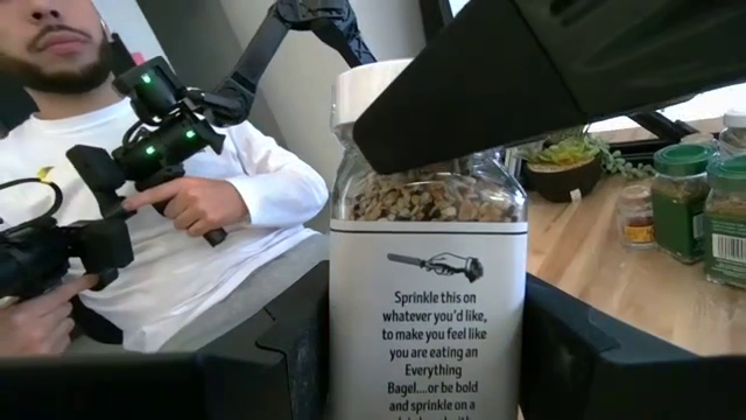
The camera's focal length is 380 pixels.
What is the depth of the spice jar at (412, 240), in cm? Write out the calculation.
Physical size: about 4.0 cm
Edge pixels: (330, 240), (526, 240)
Size in pixels = 526 - 330 = 196 px
Depth = focal length * physical size / size in pixels = 380 * 4.0 / 196 = 7.8 cm
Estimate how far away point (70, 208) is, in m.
0.547
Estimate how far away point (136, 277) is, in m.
0.593
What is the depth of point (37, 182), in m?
0.544
